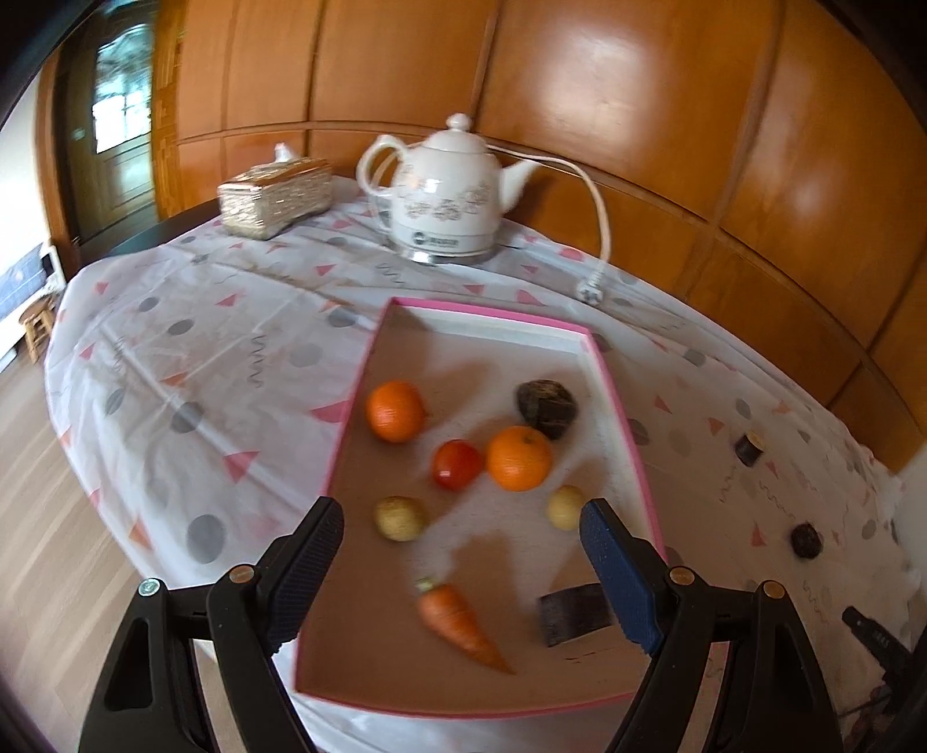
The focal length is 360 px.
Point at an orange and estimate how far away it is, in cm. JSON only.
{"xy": [519, 456], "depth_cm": 20.1}
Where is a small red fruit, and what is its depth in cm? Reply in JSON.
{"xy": [455, 466], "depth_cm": 19.9}
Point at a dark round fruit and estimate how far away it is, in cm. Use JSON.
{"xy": [548, 409], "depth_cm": 24.1}
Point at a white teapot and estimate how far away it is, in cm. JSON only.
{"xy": [449, 194], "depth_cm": 36.4}
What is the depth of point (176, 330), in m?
0.28
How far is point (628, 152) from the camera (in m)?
0.36
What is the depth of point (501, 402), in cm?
27.0
